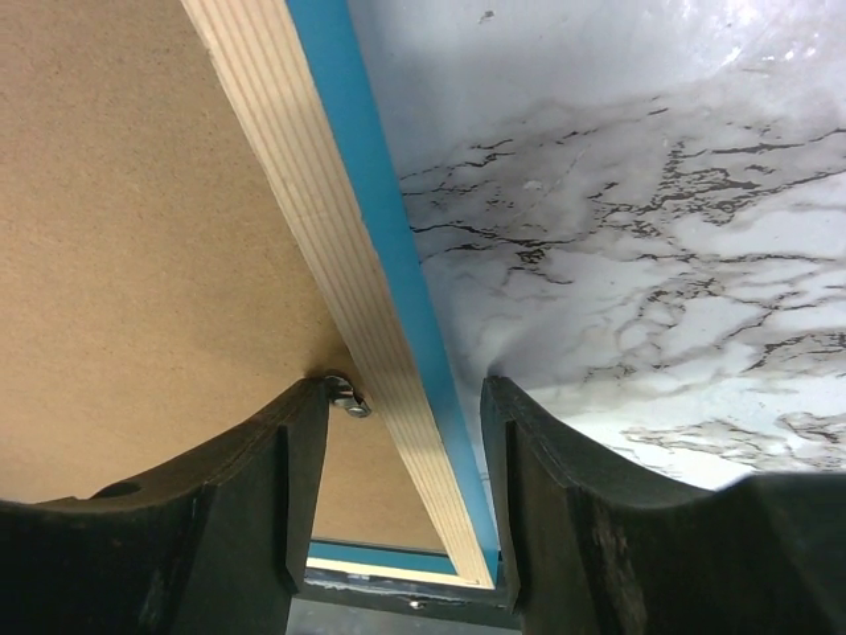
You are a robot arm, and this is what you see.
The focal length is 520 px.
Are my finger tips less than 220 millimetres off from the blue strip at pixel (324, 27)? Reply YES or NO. YES.
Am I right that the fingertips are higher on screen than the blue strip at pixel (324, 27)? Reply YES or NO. NO.
